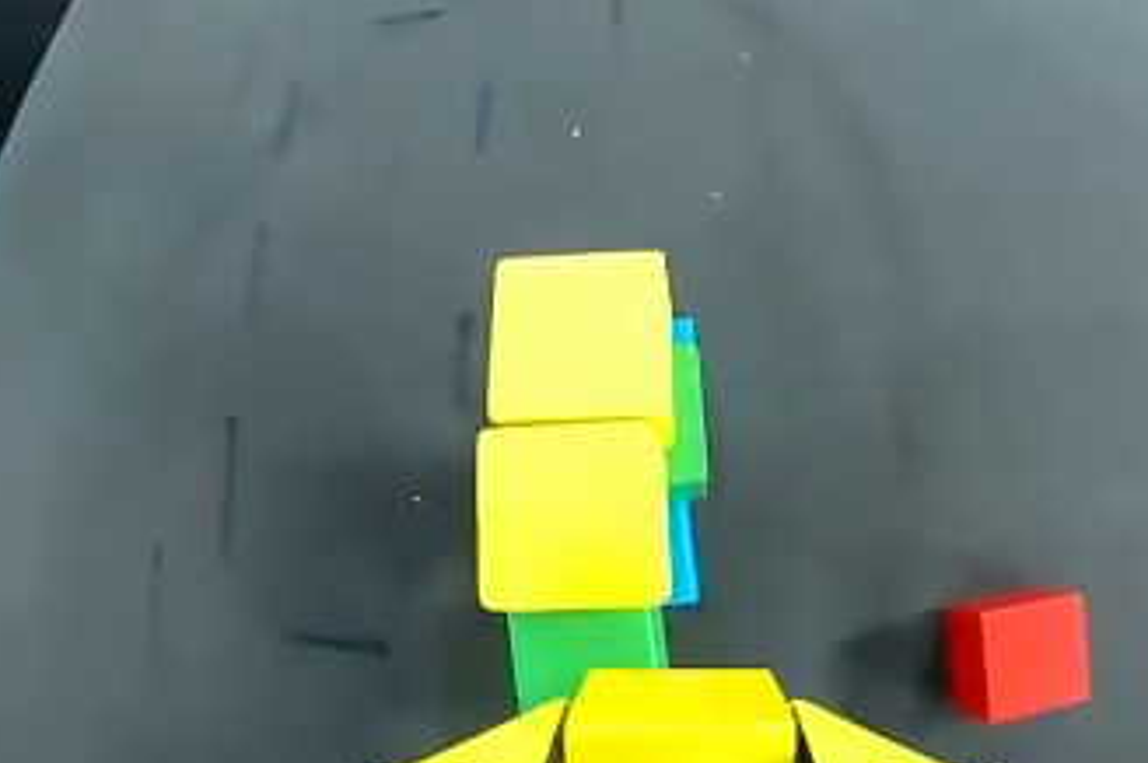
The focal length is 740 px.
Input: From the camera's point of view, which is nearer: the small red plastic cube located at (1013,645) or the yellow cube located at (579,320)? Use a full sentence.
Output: Of the small red plastic cube located at (1013,645) and the yellow cube located at (579,320), the one in front from the camera's view is the yellow cube.
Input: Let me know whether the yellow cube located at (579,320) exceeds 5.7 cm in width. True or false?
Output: False
